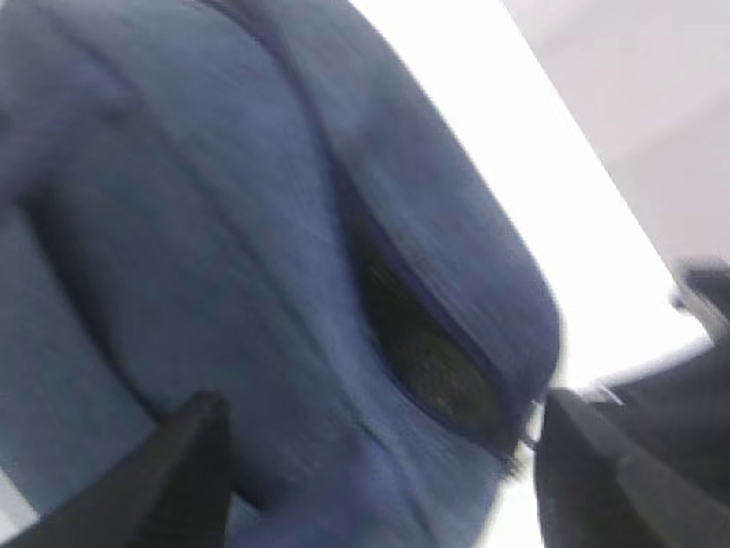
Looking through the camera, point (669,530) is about 8 cm away.
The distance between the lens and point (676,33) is 114 cm.
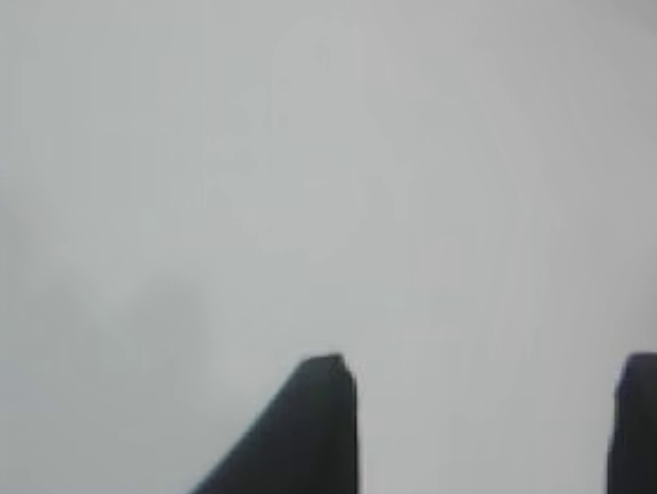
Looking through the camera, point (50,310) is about 42 cm away.
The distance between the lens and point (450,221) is 42 cm.
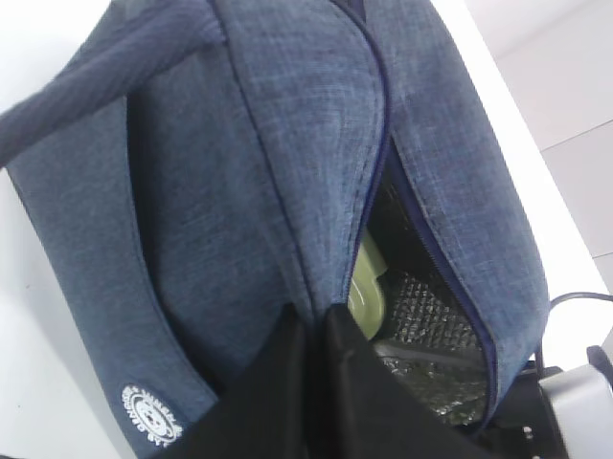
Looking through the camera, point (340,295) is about 11 cm away.
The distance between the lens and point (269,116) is 10 cm.
